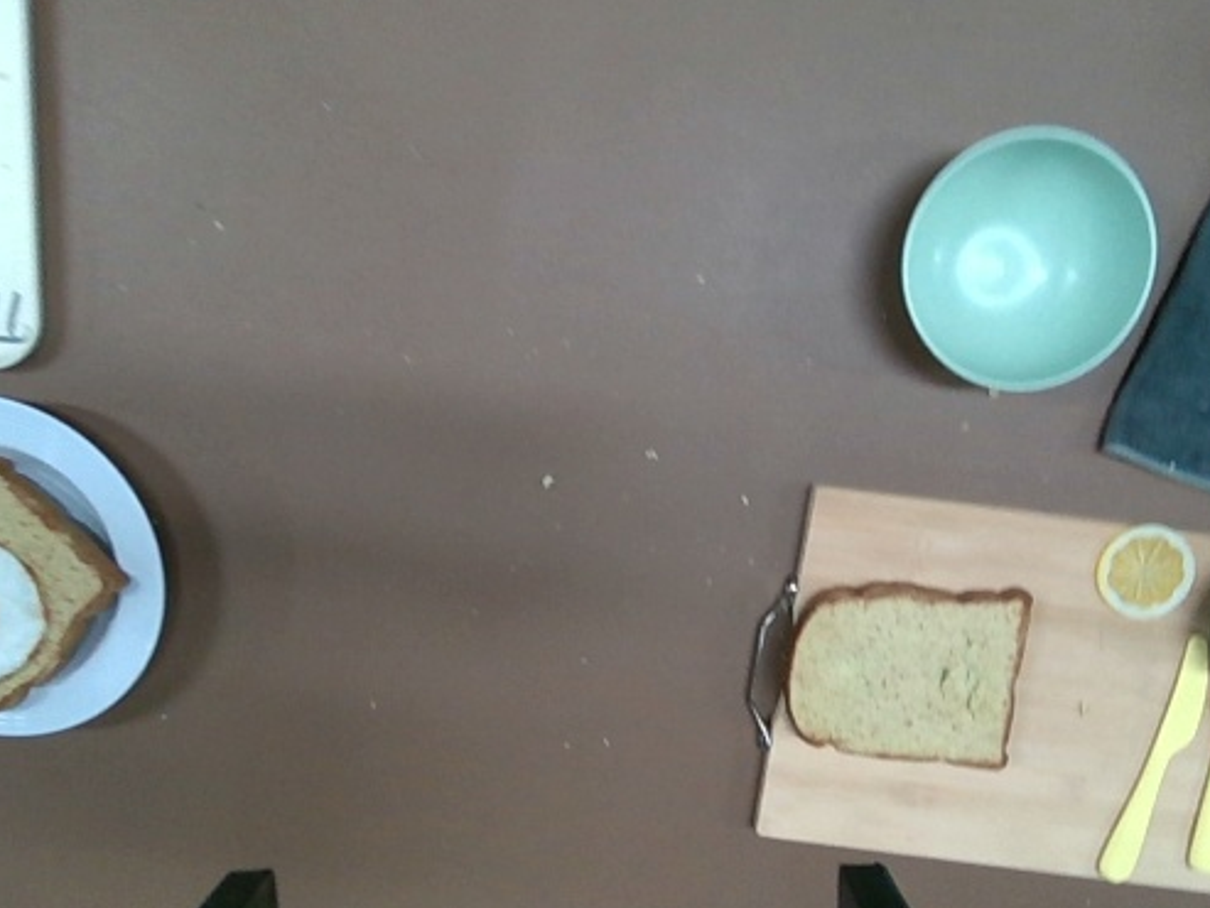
For a close-range photo scan at the same distance, which of the lemon slice at x=1149, y=563 or the bread slice at x=904, y=668 would take more shots to cover completely?

The bread slice

Taking x to grow rightward, would the offset dx = x_centre - x_object for the cutting board at x=1095, y=681 be positive or negative?

Negative

Would nudging the bread slice at x=904, y=668 rightward in the camera's view give it more room from the lemon slice at x=1149, y=563?

No

Moving sideways at a steady speed, the bread slice at x=904, y=668 would exit the picture quickest by heading which way, right or left?

Right

Would you advise leaving a smaller empty area for the bread slice at x=904, y=668 than for the lemon slice at x=1149, y=563 on a desk?

No

